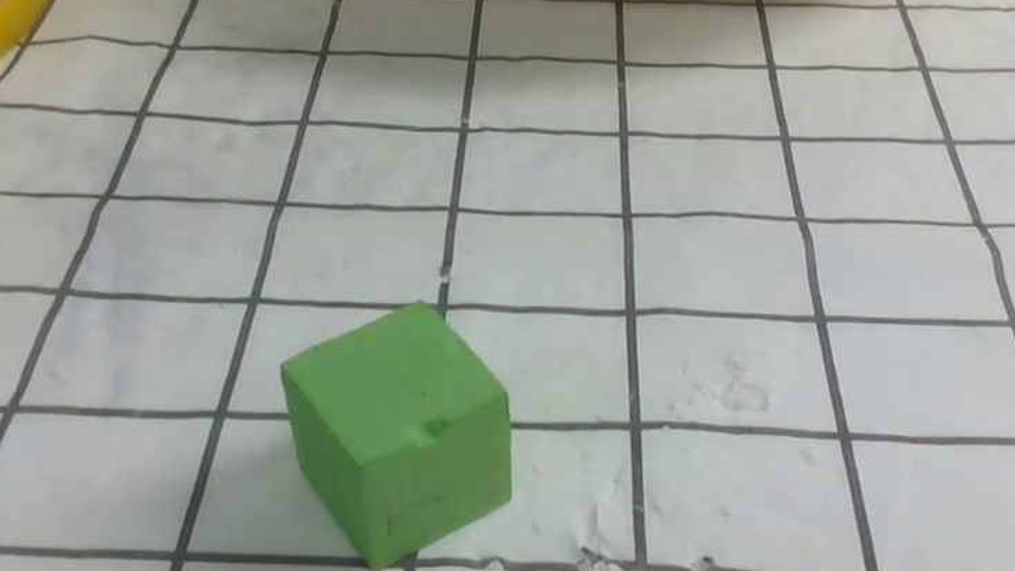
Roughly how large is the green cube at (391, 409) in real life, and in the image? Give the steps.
Actual size ≈ 4.8 cm
Endpoints: (348, 330), (457, 529)
Apparent size = √((457 − 348)² + (529 − 330)²) = 227 px
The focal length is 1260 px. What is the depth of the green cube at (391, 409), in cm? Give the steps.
Depth = focal length × actual size / apparent size = 1260 × 4.8 / 227 = 26.6 cm
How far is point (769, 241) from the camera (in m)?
0.344
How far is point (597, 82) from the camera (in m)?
0.399
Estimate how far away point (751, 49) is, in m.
0.416
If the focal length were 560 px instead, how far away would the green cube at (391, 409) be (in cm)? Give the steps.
Depth = focal length × actual size / apparent size = 560 × 4.8 / 227 = 11.8 cm
